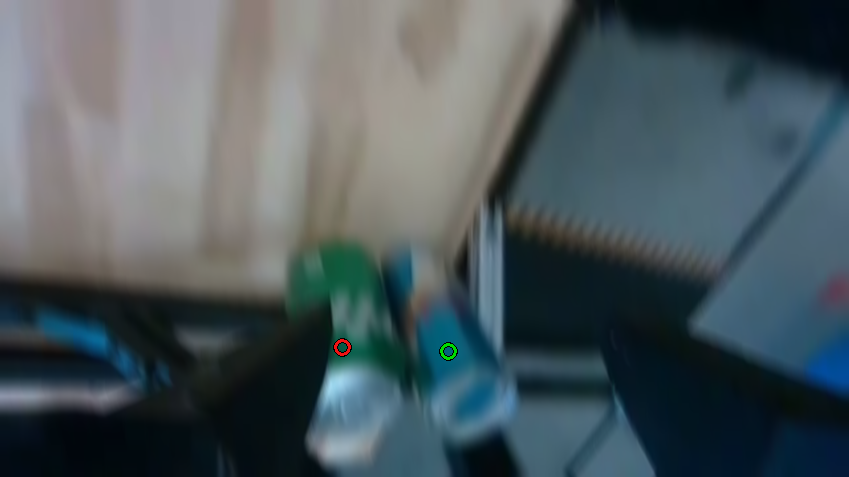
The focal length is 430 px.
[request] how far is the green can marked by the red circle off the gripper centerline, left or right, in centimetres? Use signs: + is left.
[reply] +6
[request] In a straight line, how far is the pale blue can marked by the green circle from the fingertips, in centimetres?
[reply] 13
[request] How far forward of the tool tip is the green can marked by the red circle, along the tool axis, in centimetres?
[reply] 10
